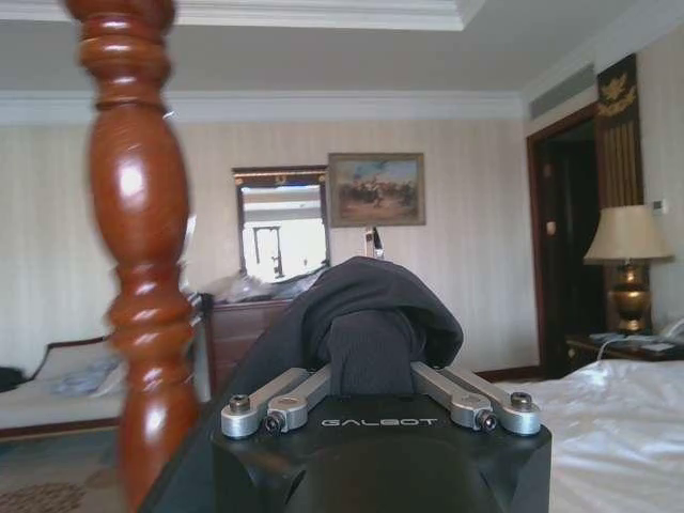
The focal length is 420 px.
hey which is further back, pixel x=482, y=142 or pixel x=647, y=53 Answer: Pixel x=482, y=142
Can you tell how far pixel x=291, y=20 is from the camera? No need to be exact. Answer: 8 feet
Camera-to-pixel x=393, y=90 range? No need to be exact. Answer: 11 feet
